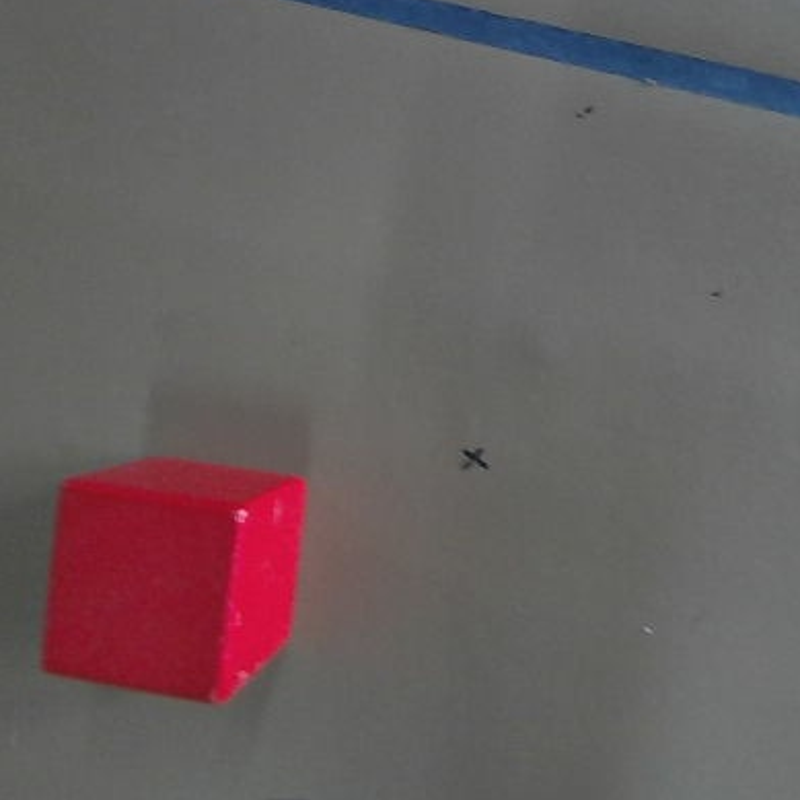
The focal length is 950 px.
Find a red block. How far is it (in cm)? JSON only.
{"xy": [175, 550], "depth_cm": 23.3}
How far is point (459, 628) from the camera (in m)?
0.280
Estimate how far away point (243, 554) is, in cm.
23.8
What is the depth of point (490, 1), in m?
0.284
